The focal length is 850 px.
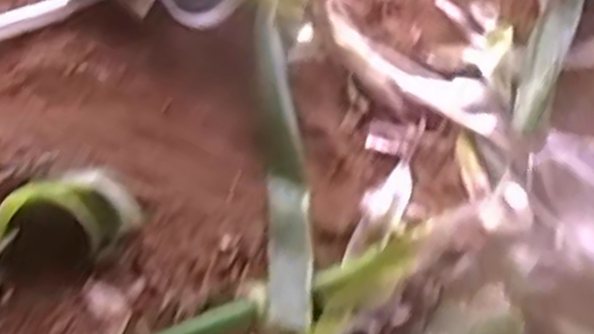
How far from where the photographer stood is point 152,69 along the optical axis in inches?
29.25

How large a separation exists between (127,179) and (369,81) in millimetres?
221

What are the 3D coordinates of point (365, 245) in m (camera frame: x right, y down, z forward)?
(0.054, 0.062, 0.661)

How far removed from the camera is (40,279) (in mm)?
676

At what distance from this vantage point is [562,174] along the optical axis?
680mm

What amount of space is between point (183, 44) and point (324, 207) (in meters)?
0.20

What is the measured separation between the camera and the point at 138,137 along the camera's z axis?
28.53 inches

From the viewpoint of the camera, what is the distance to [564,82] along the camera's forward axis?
0.73 metres

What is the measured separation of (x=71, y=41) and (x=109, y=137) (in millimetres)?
103

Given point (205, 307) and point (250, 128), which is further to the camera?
point (250, 128)

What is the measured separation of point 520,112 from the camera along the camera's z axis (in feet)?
2.27

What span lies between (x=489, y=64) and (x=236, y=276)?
0.28 meters

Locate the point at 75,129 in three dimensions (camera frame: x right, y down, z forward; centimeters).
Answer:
(-18.9, -3.2, 72.6)

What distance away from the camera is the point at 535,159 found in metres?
0.68

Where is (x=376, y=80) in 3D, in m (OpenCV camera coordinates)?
(0.069, -0.075, 0.727)

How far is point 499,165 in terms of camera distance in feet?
2.24

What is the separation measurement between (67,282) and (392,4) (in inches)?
14.37

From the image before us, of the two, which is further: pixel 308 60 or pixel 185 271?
pixel 308 60

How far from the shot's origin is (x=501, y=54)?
2.347 feet

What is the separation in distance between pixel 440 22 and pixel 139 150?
0.934ft
